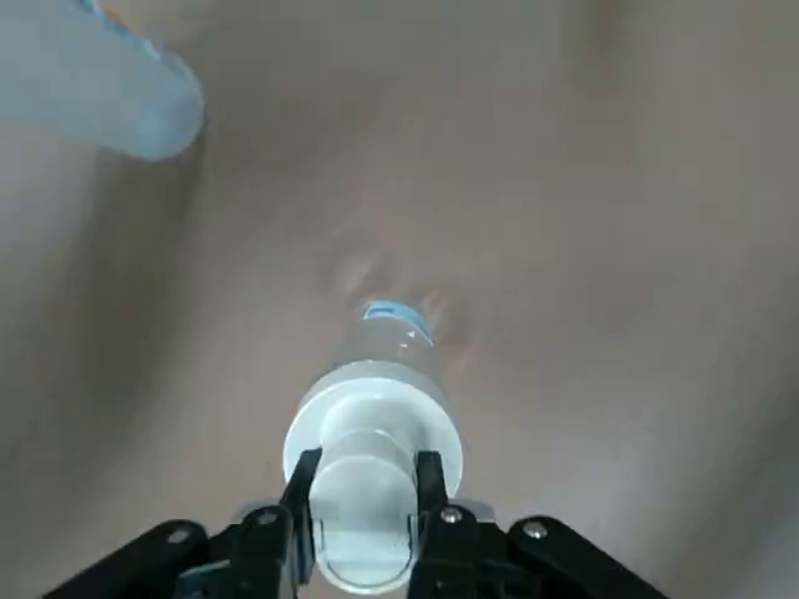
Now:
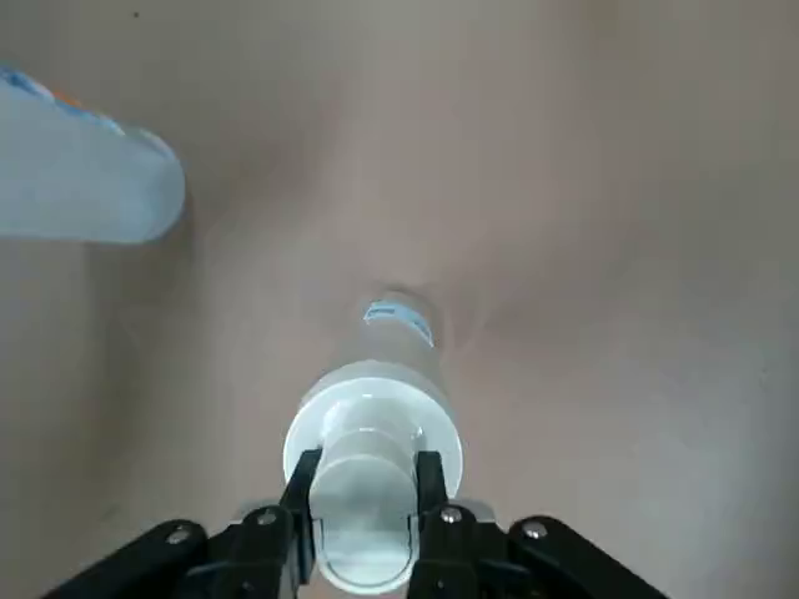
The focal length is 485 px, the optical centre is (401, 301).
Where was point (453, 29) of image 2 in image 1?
[472, 36]
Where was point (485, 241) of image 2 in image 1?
[456, 230]
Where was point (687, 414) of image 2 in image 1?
[597, 424]
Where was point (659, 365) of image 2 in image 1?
[583, 375]
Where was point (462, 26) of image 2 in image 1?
[480, 35]
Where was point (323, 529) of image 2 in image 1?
moved
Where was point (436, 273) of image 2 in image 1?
[406, 249]
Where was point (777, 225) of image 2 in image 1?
[710, 276]
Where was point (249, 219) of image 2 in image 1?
[251, 160]
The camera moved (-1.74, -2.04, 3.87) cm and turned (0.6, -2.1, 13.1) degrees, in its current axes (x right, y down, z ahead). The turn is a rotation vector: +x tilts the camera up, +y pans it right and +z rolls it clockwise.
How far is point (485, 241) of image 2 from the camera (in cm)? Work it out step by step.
In image 1: (456, 230)
Lens distortion: small
With the camera's turn undone = (456, 230) rotated by (-0.6, 2.1, -13.1) degrees = (457, 222)
Shift in x = 457 − 485 = -28 px
Pixels from centre = 457 − 401 = 56 px
Depth = (focal length × move right − pixels from centre × move ahead) ÷ shift = (485 × (-1.74) − 56 × 3.87) ÷ (-28) = (-843.9 − 216.72) ÷ (-28) = -1060.62 ÷ (-28) = 37.9 cm
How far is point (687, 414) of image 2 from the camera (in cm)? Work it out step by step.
In image 1: (597, 424)
Lens distortion: small
With the camera's turn undone = (597, 424) rotated by (-0.6, 2.1, -13.1) degrees = (642, 381)
Shift in x = 642 − 687 = -45 px
Pixels from centre = 642 − 401 = 241 px
Depth = (focal length × move right − pixels from centre × move ahead) ÷ shift = (485 × (-1.74) − 241 × 3.87) ÷ (-45) = (-843.9 − 932.67) ÷ (-45) = -1776.57 ÷ (-45) = 39.5 cm
